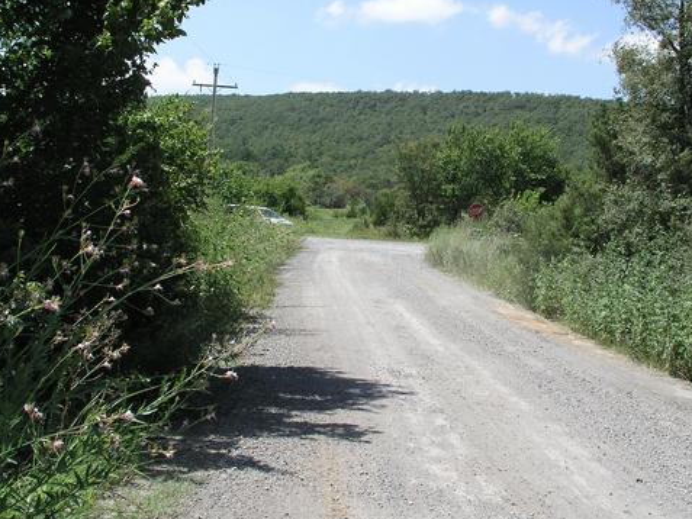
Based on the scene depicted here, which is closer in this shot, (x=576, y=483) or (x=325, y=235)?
(x=576, y=483)

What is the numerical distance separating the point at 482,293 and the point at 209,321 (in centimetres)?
1375

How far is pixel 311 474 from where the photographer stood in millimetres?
6115

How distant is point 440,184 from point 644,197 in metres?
39.4

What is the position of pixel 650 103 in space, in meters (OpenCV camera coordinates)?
(6.66, -3.41, 18.63)

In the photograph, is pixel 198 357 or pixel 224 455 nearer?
pixel 224 455

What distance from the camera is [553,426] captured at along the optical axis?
7.85 m

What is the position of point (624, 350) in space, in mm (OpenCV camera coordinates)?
(4286, 1395, 13166)

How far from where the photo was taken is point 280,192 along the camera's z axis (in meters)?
64.0

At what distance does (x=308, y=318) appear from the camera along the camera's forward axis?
49.9 ft

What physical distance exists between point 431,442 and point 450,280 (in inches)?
692

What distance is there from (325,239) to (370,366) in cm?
3761

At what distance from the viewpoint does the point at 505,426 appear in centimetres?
775

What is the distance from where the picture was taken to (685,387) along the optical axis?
35.1 feet

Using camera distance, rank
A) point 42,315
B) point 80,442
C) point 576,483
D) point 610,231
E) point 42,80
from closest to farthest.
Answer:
point 80,442
point 42,315
point 576,483
point 42,80
point 610,231

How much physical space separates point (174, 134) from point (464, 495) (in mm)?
5437

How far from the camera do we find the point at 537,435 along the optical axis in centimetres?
748

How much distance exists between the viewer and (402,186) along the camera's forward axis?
196 feet

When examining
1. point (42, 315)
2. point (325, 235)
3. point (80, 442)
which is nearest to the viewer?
point (80, 442)

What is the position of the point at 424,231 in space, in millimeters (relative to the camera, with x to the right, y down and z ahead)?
(5259, -1899, 57703)

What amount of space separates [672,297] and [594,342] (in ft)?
7.26

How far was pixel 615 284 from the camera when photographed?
14.3 meters
